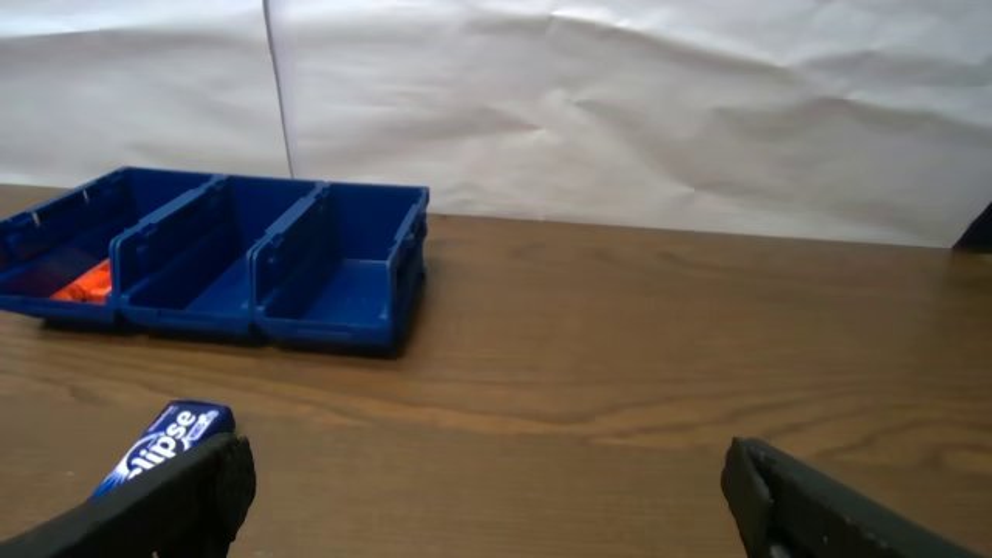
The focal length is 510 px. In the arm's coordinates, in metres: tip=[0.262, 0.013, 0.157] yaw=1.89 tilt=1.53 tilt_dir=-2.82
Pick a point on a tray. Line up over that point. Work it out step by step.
Tray: at (349, 254)
Going straight down, the gripper lands: below the image
Gap right in the image ≈ -0.143 m
Gap up in the image ≈ 0.372 m
Image right, in the arm's axes = (cos(yaw), sin(yaw)) = (cos(1.89), sin(1.89)) = (-0.314, 0.949)
Image up, in the arm's axes = (-sin(yaw), cos(yaw)) = (-0.949, -0.314)
Move = gap right × image right + gap up × image up = -0.143 × (-0.314, 0.949) + 0.372 × (-0.949, -0.314) = (-0.308, -0.253) m
Target = tip + move = (0.262, 0.013) + (-0.308, -0.253) = (-0.046, -0.240) m
Length of the move = √((-0.308)² + (-0.253)²) = 0.399 m
Lined up already (within 0.02 m)? 0.399 ≥ 0.02, so no
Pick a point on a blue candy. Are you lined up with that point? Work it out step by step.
Blue candy: at (163, 442)
Going straight down, the gripper lands: below the image
Gap right in the image ≈ -0.175 m
Gap up in the image ≈ 0.117 m
Image right, in the arm's axes = (cos(yaw), sin(yaw)) = (cos(1.89), sin(1.89)) = (-0.314, 0.949)
Image up, in the arm's axes = (-sin(yaw), cos(yaw)) = (-0.949, -0.314)
Move = gap right × image right + gap up × image up = -0.175 × (-0.314, 0.949) + 0.117 × (-0.949, -0.314) = (-0.056, -0.203) m
Target = tip + move = (0.262, 0.013) + (-0.056, -0.203) = (0.206, -0.190) m
Length of the move = √((-0.056)² + (-0.203)²) = 0.211 m
Lined up (within 0.02 m)? 0.211 ≥ 0.02, so no
